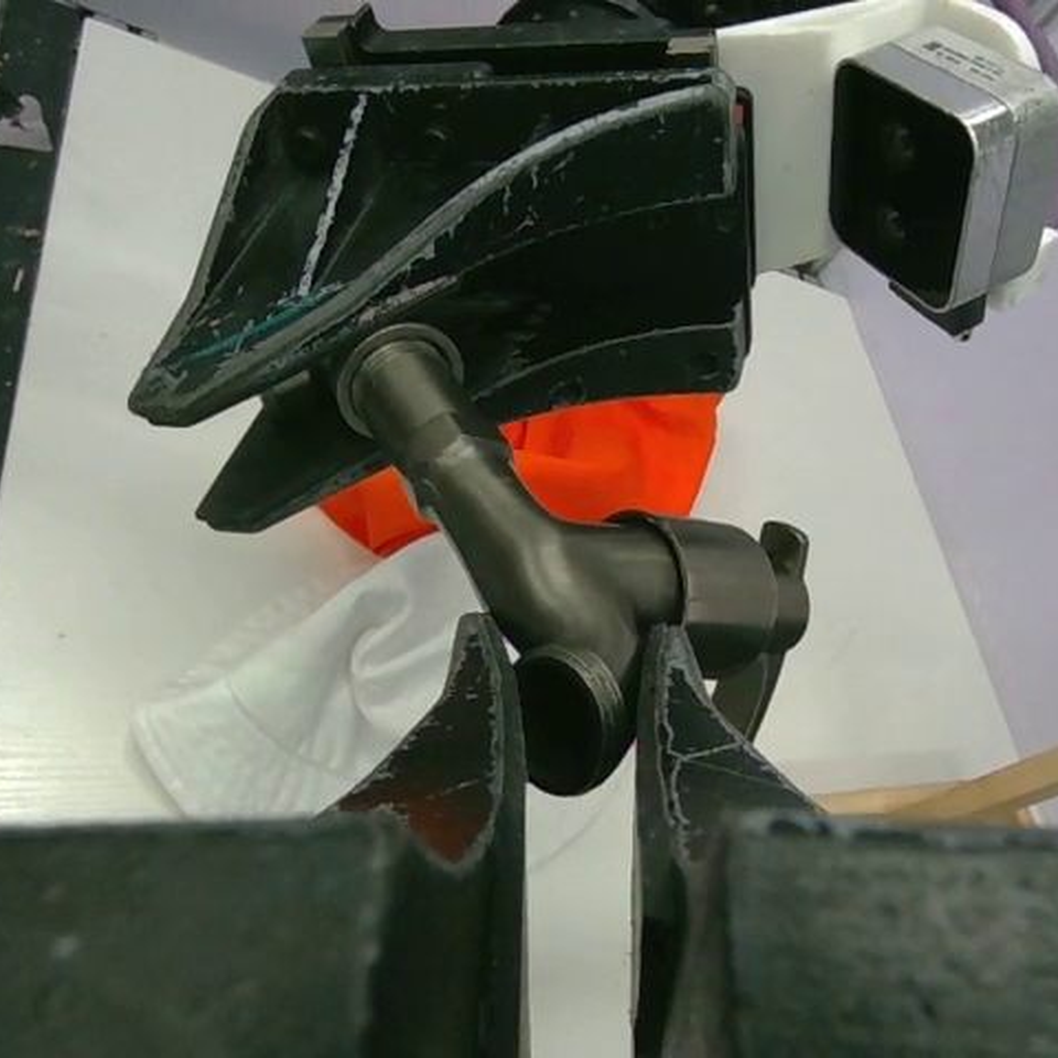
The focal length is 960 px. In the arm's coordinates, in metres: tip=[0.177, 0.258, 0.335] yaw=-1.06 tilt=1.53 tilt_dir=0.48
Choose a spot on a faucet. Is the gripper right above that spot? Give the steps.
Faucet: pixel (549, 552)
Going straight down, the gripper lands at: (167, 996)
Offset right in the picture ≈ -0.009 m, after correcting for the viewing angle (in raw pixels, the point is right of the landing spot)
Offset up in the picture ≈ 0.013 m
Picture right, in the arm's axes = (cos(yaw), sin(yaw)) = (cos(-1.06), sin(-1.06)) = (0.489, -0.872)
Picture up, in the arm's axes = (-sin(yaw), cos(yaw)) = (0.872, 0.489)
Move = offset right * picture right + offset up * picture up = -0.009 * (0.489, -0.872) + 0.013 * (0.872, 0.489) = (0.007, 0.014) m
Goal = tip + move = (0.177, 0.258) + (0.007, 0.014) = (0.184, 0.272) m
Length of the move = sqrt(0.007^2 + 0.014^2) = 0.016 m
Lined up (within 0.02 m)? 0.016 < 0.02, so yes
